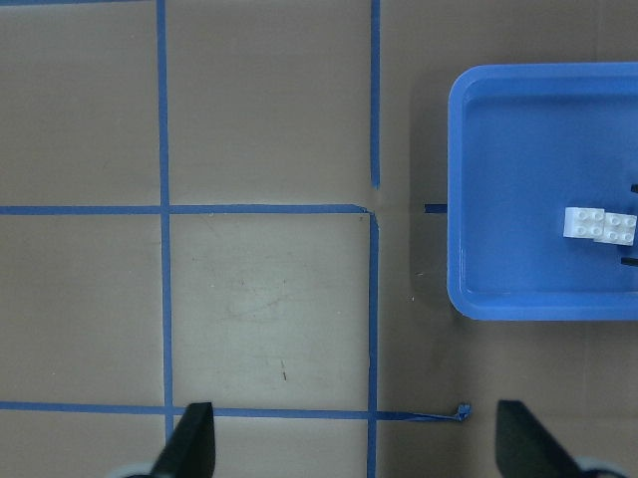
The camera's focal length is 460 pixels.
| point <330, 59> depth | 0.517 meters |
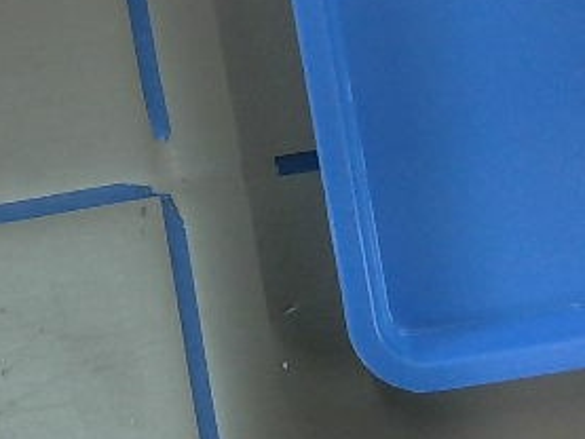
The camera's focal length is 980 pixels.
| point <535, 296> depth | 0.523 meters |
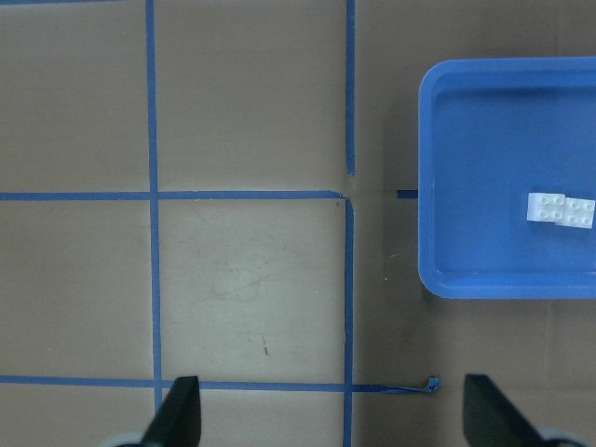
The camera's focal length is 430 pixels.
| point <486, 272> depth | 0.518 meters |
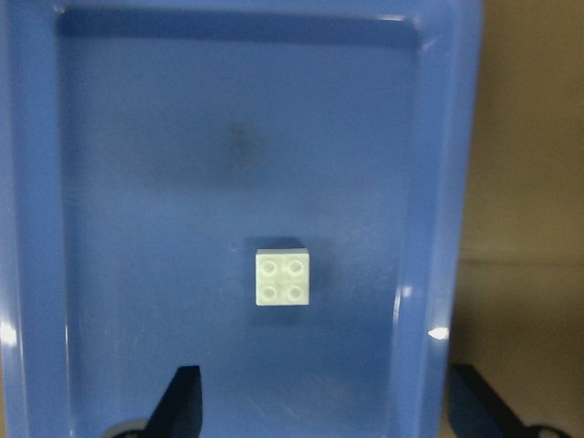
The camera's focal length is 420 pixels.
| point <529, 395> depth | 0.297 meters |
